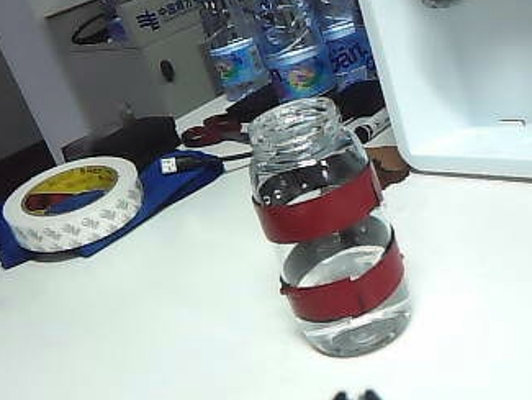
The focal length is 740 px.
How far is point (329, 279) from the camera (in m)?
0.381
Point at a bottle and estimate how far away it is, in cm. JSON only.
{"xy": [293, 51], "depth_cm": 76.6}
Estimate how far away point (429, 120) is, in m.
0.569
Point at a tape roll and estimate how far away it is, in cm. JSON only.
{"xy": [43, 231], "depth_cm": 63.3}
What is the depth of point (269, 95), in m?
0.852
